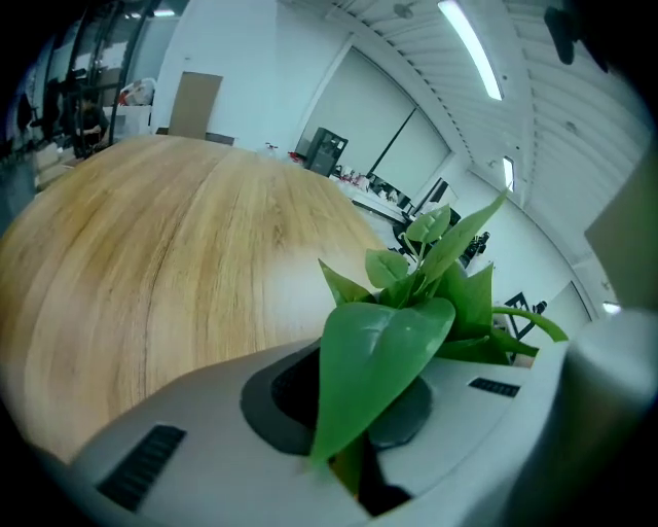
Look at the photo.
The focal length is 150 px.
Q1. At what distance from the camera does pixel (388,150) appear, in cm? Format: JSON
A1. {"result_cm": 291.0}

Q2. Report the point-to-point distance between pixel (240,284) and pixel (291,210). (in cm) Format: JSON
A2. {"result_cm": 25.0}

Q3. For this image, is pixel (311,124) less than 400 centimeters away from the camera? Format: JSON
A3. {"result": true}

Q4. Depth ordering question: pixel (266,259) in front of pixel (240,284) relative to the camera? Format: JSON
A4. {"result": false}

